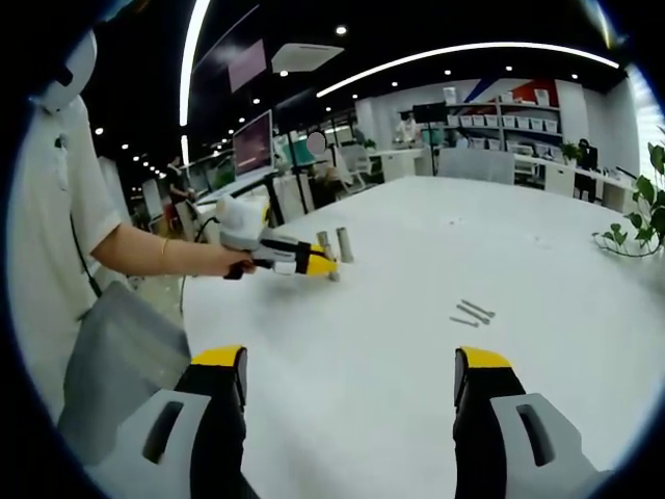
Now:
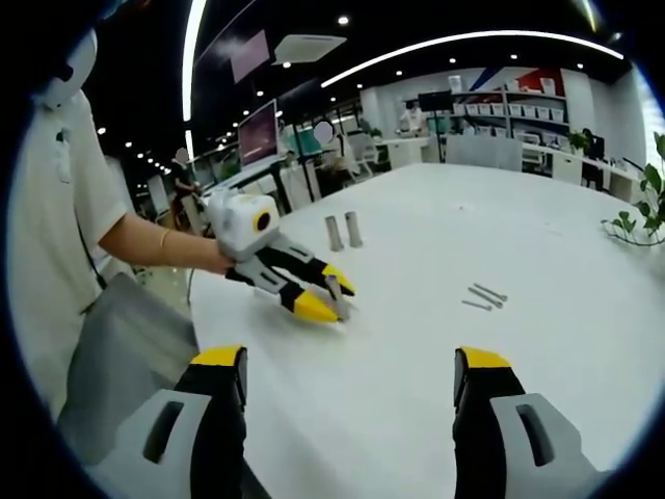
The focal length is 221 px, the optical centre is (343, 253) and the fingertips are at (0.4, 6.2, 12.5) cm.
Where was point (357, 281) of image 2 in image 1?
[348, 296]
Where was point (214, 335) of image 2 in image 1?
[208, 341]
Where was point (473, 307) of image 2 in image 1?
[460, 323]
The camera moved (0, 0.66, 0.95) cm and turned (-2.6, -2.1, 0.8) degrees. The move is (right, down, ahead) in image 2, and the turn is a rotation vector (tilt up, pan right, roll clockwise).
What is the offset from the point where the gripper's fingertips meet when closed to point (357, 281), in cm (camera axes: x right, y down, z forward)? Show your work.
Same point in image 1: (348, 296)
Lens distortion: small
Corrected for the turn = (348, 296) rotated by (2.6, 2.1, -0.8) degrees = (357, 286)
Disparity in y = 286 − 281 = 5 px, too small to triangulate
Depth ≈ 32.2 cm
Right of the camera = (x − centre x) × depth ÷ focal length = (357 − 343) × 32.2 ÷ 221 = 2.0 cm
Down from the camera = (y − centre y) × depth ÷ focal length = (281 − 253) × 32.2 ÷ 221 = 4.1 cm
Offset = (right, down, depth) − fingertips = (2.0, 4.1, 32.2) − (0.4, 6.2, 12.5) = (1.6, -2.1, 19.7) cm
Would the fingertips close on that exact spot? no
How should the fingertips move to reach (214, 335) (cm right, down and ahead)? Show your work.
Same point in image 1: (208, 341)
Lens distortion: too large to triangulate
Depth ≈ 27.0 cm
Right of the camera ≈ -19.1 cm
Down from the camera ≈ 12.1 cm
Offset = (right, down, depth) − fingertips = (-19.1, 12.1, 27.0) − (0.4, 6.2, 12.5) = (-19.5, 5.9, 14.5) cm
Would the fingertips close on that exact spot? no
